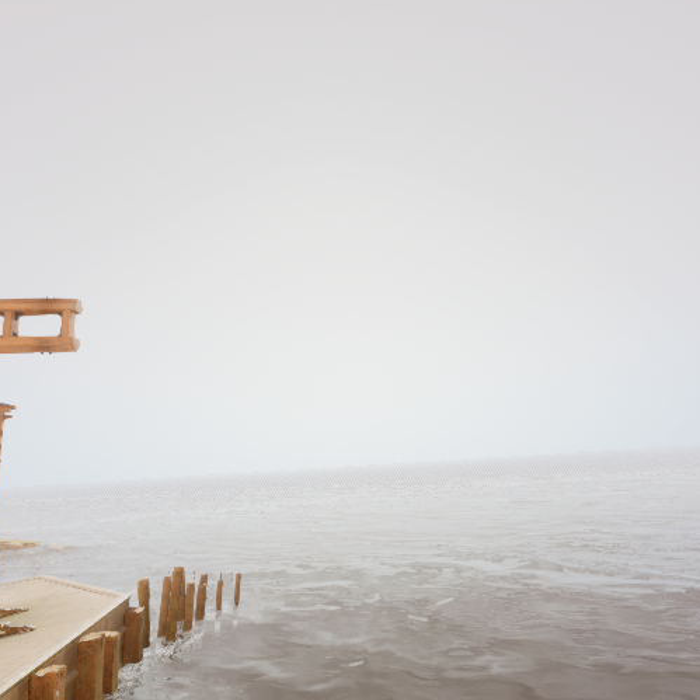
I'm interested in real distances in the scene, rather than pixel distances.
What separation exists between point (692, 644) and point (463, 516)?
31.1 m

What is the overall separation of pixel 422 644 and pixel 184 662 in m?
7.15

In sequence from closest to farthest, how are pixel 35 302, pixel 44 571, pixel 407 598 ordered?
pixel 35 302, pixel 407 598, pixel 44 571

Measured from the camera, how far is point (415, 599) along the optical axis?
1769 centimetres

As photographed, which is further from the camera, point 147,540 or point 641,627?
point 147,540

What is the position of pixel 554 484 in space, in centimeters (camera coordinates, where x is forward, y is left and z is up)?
(7557, -3611, -2414)

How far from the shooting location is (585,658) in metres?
11.5

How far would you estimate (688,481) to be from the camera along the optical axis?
6380 cm

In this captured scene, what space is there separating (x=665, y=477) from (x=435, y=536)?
66000mm

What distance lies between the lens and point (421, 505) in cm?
5493

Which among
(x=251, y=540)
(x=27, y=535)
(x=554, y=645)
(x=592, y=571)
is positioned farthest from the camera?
(x=27, y=535)

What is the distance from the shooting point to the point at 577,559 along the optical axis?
883 inches

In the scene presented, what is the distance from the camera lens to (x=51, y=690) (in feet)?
24.9

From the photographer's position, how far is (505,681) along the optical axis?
34.9 feet

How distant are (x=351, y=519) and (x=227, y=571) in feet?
72.1

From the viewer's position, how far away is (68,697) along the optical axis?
8.86 meters

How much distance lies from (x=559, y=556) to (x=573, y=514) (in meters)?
18.1

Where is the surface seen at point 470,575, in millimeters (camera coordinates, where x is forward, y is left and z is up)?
(20694, -5871, -11022)

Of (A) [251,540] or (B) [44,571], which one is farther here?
(A) [251,540]

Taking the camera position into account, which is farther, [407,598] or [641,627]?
[407,598]

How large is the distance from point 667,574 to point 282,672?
17.2 meters

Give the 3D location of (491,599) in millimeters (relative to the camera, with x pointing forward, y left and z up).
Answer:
(16972, -5676, -10037)

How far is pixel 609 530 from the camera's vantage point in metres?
29.6
